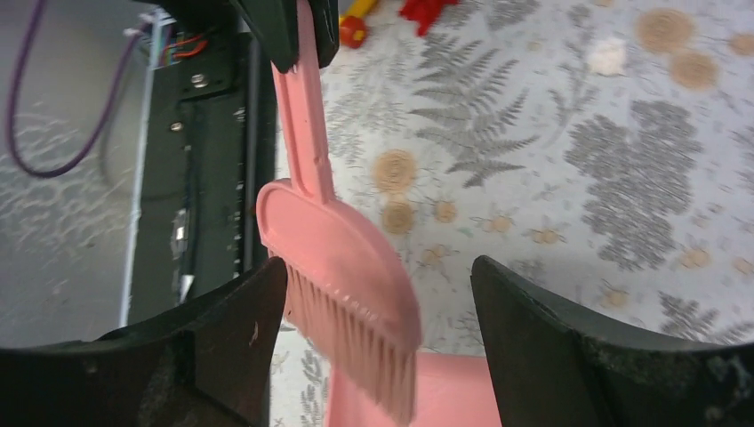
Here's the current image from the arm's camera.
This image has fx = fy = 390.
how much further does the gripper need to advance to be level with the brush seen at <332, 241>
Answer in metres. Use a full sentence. The forward distance from the fingertips along the tool axis to the brush seen at <332, 241> is 0.016 m.
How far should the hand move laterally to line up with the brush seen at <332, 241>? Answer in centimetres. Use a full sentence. The left-right offset of the brush seen at <332, 241> with respect to the end effector is 1.9 cm left.
